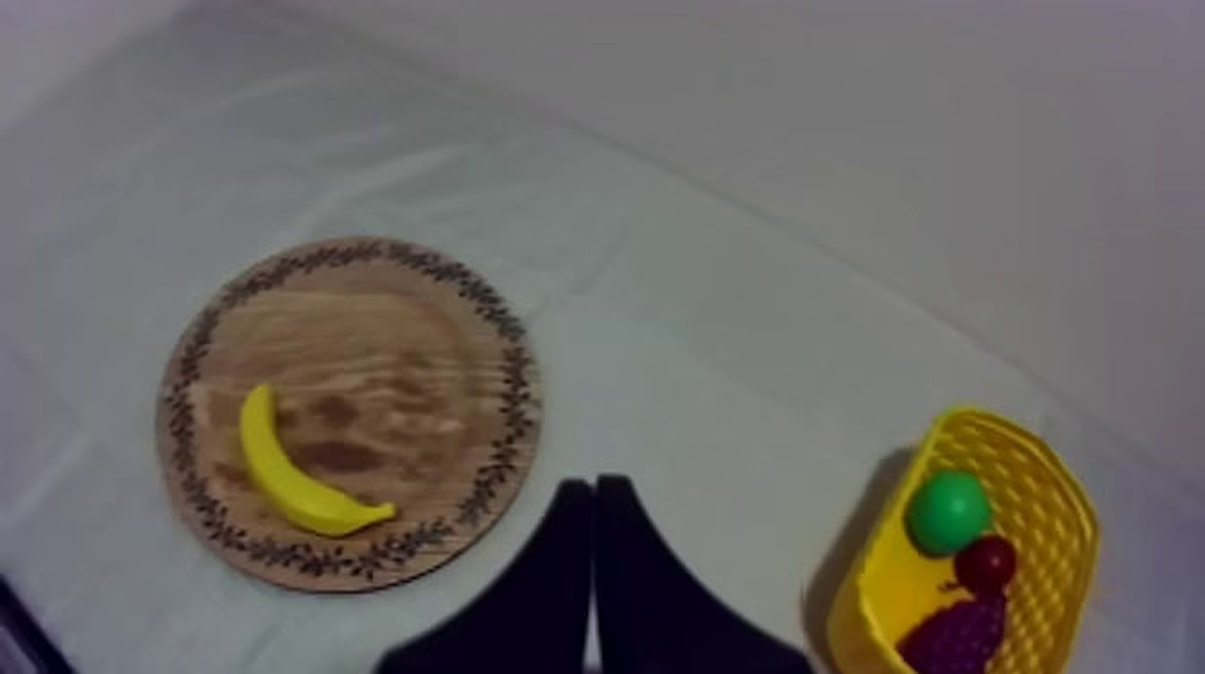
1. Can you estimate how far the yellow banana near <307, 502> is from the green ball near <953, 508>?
Looks like 45.3 cm.
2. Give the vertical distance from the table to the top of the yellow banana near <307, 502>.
It reaches 3.5 cm.
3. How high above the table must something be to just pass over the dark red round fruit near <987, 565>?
Its top is 4.4 cm up.
